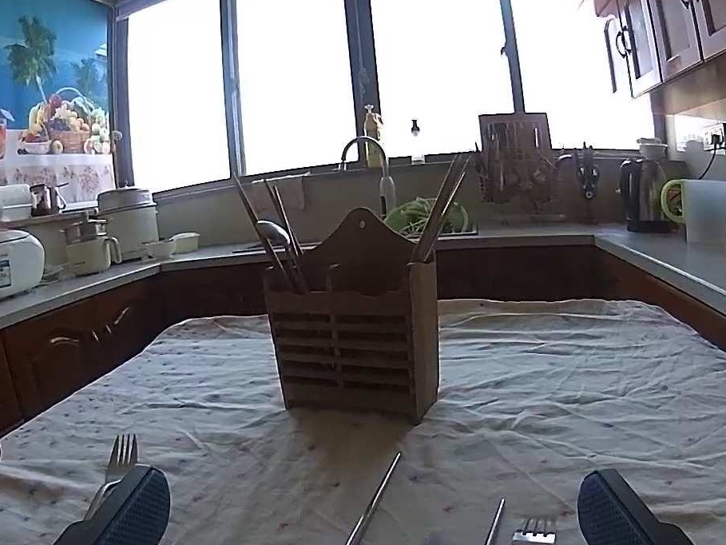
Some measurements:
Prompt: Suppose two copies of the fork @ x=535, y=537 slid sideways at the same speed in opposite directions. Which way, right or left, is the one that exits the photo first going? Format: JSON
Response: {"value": "right"}

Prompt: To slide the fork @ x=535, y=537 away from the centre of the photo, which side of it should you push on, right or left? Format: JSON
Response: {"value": "left"}

